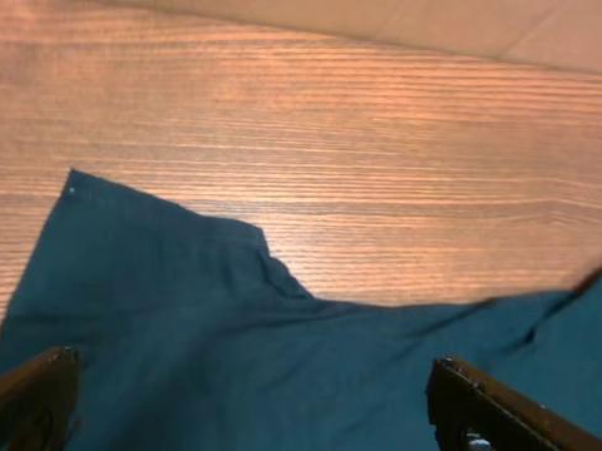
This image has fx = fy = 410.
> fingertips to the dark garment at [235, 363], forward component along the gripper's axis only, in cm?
About 13.4 centimetres along the axis.
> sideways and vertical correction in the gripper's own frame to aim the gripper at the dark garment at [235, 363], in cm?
Go 1.4 centimetres to the left and 13.1 centimetres down.
